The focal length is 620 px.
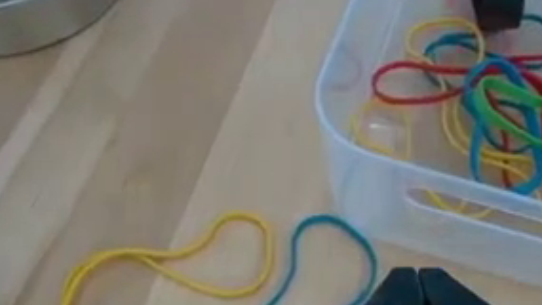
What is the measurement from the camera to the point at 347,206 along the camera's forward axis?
26.9 cm

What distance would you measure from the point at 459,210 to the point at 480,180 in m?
0.020

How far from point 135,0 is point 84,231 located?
0.137 metres

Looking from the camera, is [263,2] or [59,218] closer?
[59,218]

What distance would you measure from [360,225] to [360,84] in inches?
3.11

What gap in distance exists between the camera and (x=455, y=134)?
29.4 cm

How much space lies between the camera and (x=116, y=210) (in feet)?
0.940

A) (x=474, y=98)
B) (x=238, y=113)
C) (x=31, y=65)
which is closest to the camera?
(x=474, y=98)

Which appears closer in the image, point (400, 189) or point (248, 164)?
point (400, 189)

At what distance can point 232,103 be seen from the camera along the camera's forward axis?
31.4 cm

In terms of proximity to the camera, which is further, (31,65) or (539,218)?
(31,65)

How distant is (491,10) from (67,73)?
217mm

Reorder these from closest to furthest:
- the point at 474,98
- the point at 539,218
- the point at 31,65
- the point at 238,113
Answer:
the point at 539,218, the point at 474,98, the point at 238,113, the point at 31,65

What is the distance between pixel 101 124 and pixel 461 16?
19.8 centimetres

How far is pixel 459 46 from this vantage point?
1.060 ft

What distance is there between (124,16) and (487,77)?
0.637ft

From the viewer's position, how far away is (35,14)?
1.048 feet

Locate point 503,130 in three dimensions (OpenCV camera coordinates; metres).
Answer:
(0.111, -0.011, 0.286)

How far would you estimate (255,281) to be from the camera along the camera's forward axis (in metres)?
0.265

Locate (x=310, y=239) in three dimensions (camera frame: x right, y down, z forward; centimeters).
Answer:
(1.8, 3.9, 27.4)

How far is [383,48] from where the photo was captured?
32.7cm

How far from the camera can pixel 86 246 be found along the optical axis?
278mm

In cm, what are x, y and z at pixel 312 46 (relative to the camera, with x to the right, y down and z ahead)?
(2.3, -5.6, 33.1)
